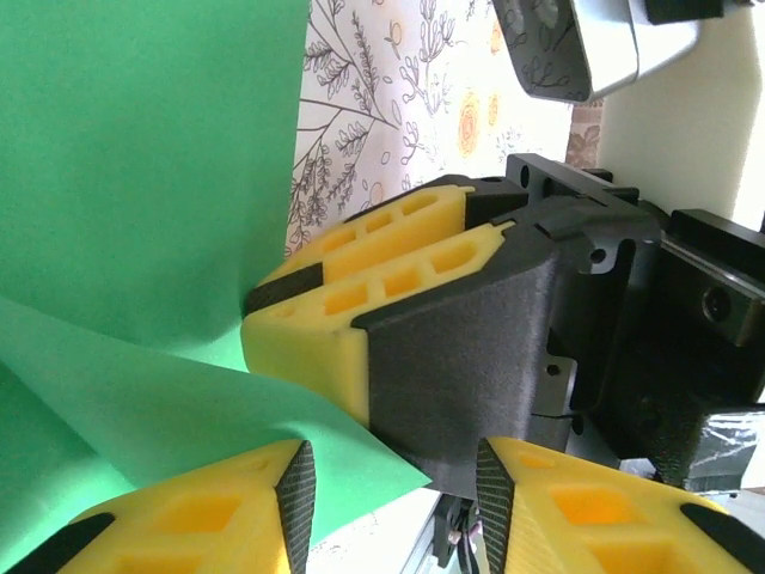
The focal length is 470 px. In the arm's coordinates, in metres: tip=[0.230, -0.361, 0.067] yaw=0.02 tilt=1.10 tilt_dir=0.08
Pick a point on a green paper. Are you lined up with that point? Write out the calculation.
Green paper: pixel (163, 415)
Where the gripper would land if it went straight down: (395, 458)
Error right in the picture ≈ -0.024 m
Error up in the picture ≈ 0.015 m
Picture right, in the arm's axes = (cos(yaw), sin(yaw)) = (cos(0.02), sin(0.02)) = (1.000, 0.020)
Picture up, in the arm's axes = (-sin(yaw), cos(yaw)) = (-0.020, 1.000)
Move = error right · picture right + error up · picture up = -0.024 · (1.000, 0.020) + 0.015 · (-0.020, 1.000) = (-0.024, 0.015) m
Goal = tip + move = (0.230, -0.361) + (-0.024, 0.015) = (0.206, -0.346) m
Distance to move = √((-0.024)² + 0.015²) = 0.028 m
Lined up (within 0.02 m)? 0.028 ≥ 0.02, so no
